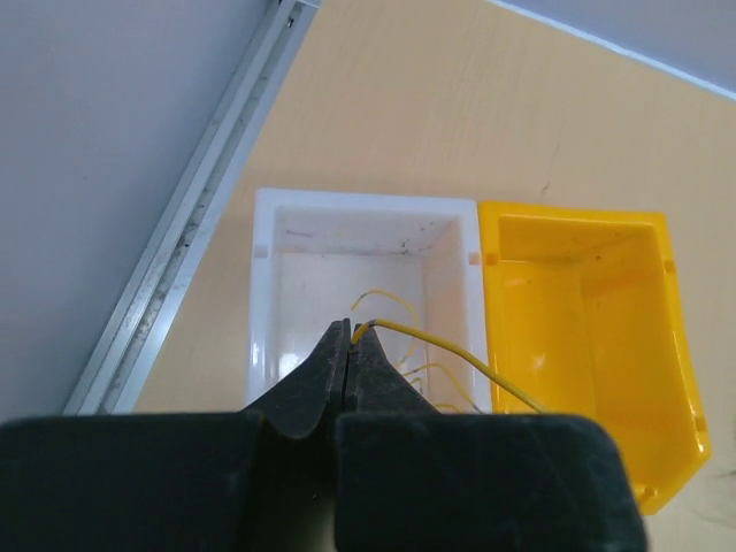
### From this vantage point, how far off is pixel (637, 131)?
~0.376 m

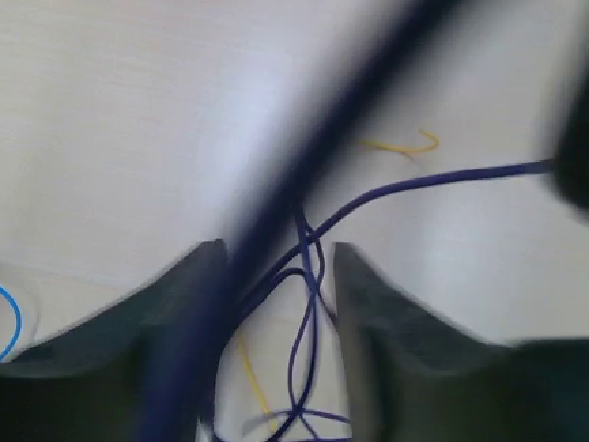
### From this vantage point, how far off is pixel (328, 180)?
~0.271 m

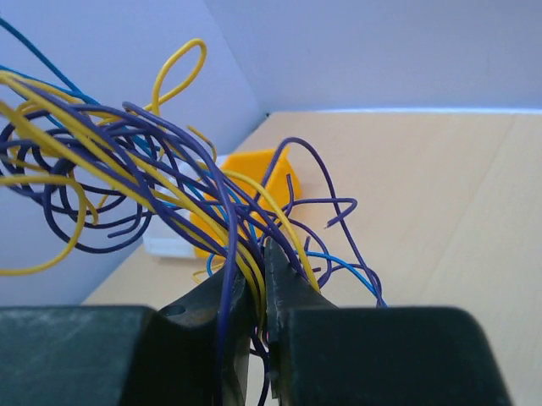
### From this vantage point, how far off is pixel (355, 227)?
~0.433 m

